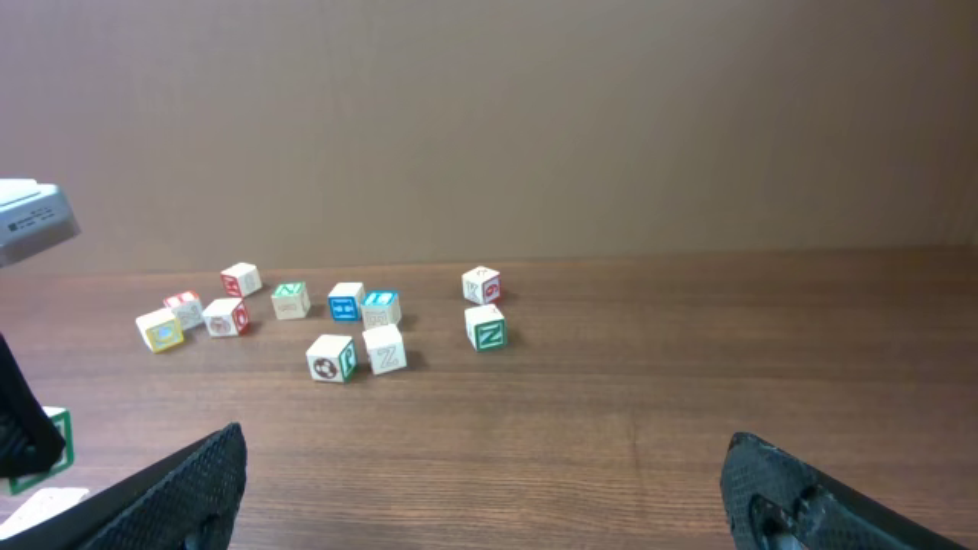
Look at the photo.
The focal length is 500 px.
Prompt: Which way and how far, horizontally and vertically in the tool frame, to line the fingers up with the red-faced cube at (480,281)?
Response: left: 0.7 cm / down: 15.3 cm

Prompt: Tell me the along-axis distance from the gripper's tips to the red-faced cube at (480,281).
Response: around 40.0 cm

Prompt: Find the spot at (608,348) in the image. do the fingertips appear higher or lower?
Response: lower

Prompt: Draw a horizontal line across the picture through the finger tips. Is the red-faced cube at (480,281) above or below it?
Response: above

